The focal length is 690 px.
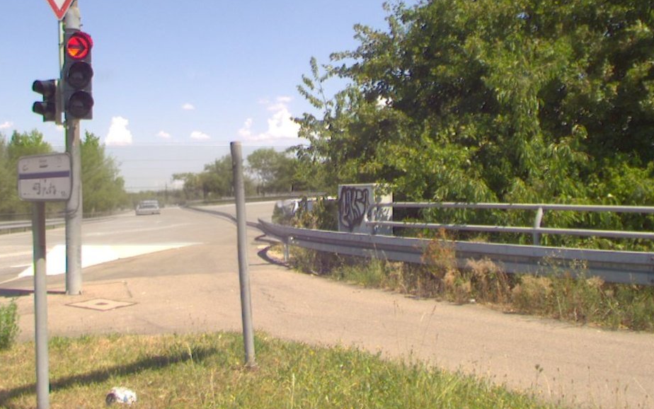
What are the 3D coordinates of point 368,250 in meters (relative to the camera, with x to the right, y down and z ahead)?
(0.56, 0.61, 9.80)

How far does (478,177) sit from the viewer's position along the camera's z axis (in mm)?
10163

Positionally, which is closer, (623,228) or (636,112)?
(623,228)

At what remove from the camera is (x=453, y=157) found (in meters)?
9.52

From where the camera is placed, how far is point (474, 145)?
35.2 feet

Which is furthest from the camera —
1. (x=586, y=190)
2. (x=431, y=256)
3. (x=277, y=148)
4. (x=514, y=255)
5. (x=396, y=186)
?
(x=277, y=148)

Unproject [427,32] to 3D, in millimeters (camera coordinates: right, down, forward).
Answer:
(1753, -2934, 12470)

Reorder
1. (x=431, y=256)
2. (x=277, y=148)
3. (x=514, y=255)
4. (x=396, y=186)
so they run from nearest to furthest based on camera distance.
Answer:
(x=514, y=255)
(x=431, y=256)
(x=396, y=186)
(x=277, y=148)

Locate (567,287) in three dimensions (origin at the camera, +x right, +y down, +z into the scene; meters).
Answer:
(2.34, 0.78, 7.09)

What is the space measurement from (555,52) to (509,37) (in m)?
1.60

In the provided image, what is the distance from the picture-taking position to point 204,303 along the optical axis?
8.36m

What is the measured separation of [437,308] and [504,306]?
27.1 inches

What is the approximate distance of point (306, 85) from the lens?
1914 centimetres

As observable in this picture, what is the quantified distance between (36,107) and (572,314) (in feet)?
23.1

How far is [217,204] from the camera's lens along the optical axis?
15.9 ft

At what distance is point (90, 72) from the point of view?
359 inches

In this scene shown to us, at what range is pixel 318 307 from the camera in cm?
794

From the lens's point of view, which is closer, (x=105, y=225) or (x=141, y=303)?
(x=105, y=225)

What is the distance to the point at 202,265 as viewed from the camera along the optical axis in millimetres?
12934

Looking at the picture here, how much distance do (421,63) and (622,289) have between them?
5634 mm

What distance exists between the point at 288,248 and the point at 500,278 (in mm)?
6100

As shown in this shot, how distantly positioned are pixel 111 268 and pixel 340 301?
6.22 meters

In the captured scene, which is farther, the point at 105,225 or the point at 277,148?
the point at 277,148
